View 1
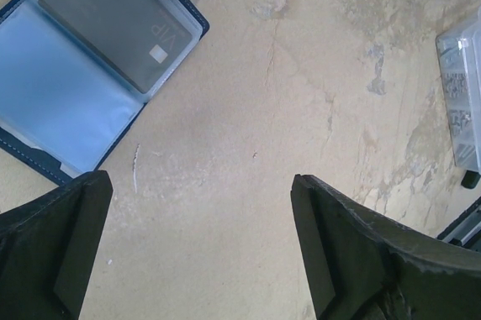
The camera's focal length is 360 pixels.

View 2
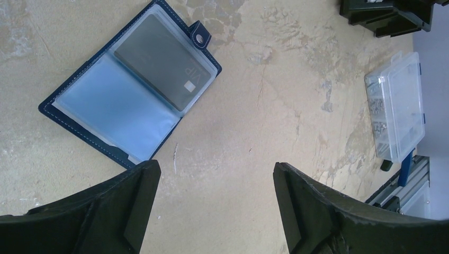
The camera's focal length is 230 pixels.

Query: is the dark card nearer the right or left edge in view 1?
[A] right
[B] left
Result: [B]
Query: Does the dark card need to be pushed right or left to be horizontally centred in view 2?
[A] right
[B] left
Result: [A]
